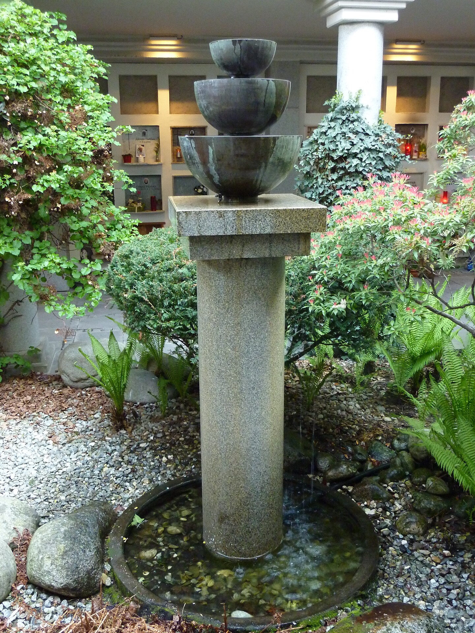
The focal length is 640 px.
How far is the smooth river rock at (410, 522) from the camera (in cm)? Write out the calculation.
Edge pixels: (395, 523), (427, 523)
Physical size ≈ 13.4 cm
Size in pixels = 427 - 395 = 32 px
Distance from the camera = focal length * physical size / size in pixels = 640 * 13.4 / 32 = 268.0 cm
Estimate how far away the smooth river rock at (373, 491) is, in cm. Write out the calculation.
Edge pixels: (350, 493), (389, 493)
Physical size ≈ 17.8 cm
Size in pixels = 389 - 350 = 39 px
Distance from the camera = focal length * physical size / size in pixels = 640 * 17.8 / 39 = 292.1 cm
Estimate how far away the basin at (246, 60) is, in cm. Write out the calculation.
Edge pixels: (210, 51), (275, 51)
Physical size ≈ 21.0 cm
Size in pixels = 275 - 210 = 65 px
Distance from the camera = focal length * physical size / size in pixels = 640 * 21.0 / 65 = 206.8 cm
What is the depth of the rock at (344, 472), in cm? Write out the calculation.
Edge pixels: (324, 475), (360, 466)
Physical size ≈ 16.7 cm
Size in pixels = sqrt((360 - 324)^2 + (475 - 466)^2) = 37 px
Distance from the camera = focal length * physical size / size in pixels = 640 * 16.7 / 37 = 288.9 cm
